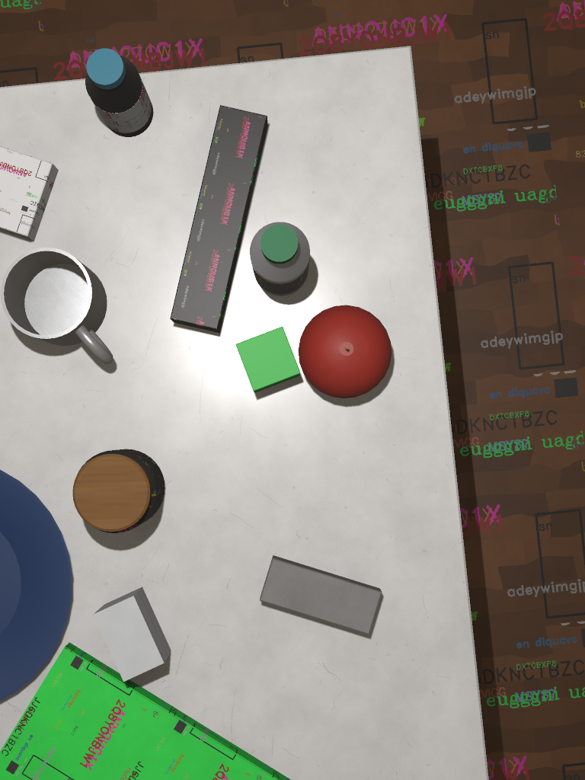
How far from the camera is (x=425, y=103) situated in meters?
1.780

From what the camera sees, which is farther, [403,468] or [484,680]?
[484,680]

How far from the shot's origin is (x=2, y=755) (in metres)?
1.049

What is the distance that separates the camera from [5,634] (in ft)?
3.513

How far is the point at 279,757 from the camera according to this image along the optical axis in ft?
3.516

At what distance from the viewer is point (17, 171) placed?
1063mm

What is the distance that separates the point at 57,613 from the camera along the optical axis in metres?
1.062

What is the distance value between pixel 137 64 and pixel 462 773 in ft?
3.830

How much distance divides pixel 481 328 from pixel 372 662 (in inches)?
31.48

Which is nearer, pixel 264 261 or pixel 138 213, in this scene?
pixel 264 261

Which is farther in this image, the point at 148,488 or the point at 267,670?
the point at 267,670

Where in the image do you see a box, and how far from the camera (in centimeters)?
(219,218), 105.3 centimeters

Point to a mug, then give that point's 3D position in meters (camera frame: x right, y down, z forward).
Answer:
(55,299), at (-0.217, -0.083, 1.083)

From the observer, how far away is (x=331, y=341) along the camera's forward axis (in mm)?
1011

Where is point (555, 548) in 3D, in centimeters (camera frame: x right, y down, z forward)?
(39.2, 23.5, 175.5)

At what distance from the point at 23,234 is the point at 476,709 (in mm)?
594

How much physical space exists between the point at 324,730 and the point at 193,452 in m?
0.279

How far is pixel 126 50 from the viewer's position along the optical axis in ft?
5.850

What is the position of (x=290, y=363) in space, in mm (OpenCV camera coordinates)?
(-2, -23, 1040)
